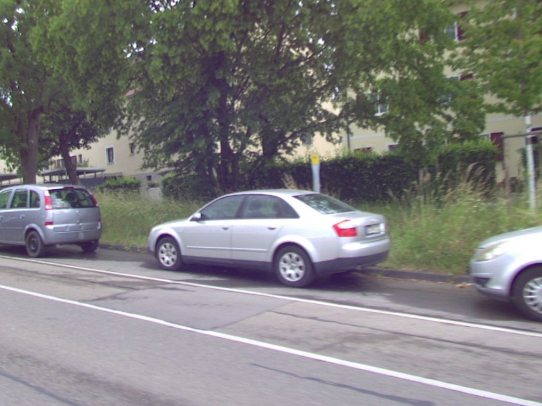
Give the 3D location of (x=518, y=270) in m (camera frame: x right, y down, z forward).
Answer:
(2.69, 0.72, 6.42)

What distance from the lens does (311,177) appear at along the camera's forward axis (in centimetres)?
2221

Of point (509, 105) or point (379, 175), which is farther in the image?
point (379, 175)

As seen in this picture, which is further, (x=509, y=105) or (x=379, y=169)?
(x=379, y=169)

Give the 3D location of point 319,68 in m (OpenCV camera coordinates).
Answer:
(1.41, -3.93, 16.33)

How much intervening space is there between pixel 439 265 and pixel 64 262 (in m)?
6.98

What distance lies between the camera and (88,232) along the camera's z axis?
1160 centimetres

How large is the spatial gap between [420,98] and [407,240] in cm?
562

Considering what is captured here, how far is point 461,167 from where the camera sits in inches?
789

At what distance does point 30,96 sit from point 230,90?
1667 centimetres

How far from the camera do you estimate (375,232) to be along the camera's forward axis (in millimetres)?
8078

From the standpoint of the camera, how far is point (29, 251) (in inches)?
438

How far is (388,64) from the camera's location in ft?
50.8

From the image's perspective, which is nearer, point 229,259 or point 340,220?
point 340,220

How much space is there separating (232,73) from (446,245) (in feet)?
23.5

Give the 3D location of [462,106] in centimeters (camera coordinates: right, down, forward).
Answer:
(470, -237, 1414)

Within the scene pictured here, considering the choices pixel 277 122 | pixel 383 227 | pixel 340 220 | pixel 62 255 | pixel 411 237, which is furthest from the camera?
pixel 277 122

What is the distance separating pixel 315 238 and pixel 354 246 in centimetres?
54

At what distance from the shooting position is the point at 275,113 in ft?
50.3

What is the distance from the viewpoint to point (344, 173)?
21414 mm

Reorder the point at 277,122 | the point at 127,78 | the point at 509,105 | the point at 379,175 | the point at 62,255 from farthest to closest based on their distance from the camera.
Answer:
the point at 379,175, the point at 127,78, the point at 277,122, the point at 509,105, the point at 62,255

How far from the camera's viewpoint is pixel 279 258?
8.29 meters

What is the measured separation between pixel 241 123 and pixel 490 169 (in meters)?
12.9
